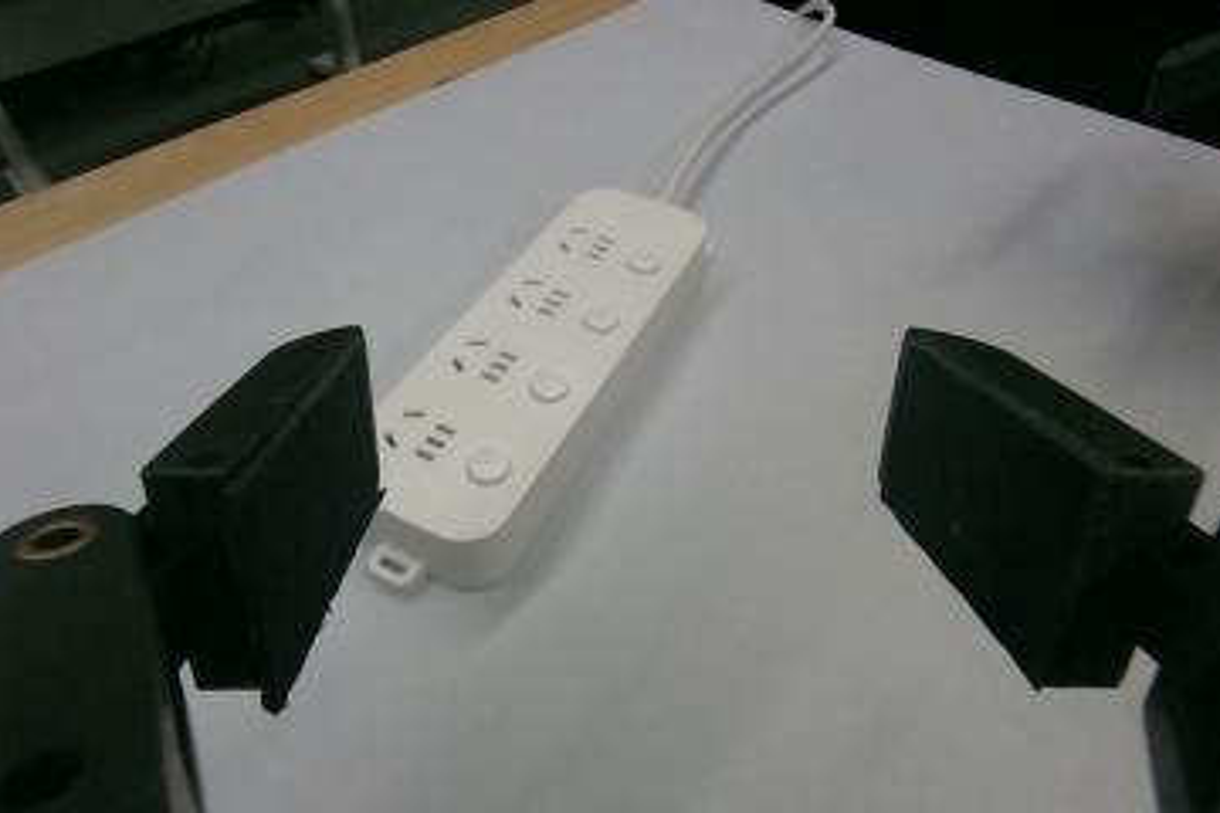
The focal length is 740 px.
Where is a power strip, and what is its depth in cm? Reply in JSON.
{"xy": [493, 418], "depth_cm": 26.9}
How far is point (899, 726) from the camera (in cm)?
22.7
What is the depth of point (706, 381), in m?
0.324
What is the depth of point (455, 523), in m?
0.240
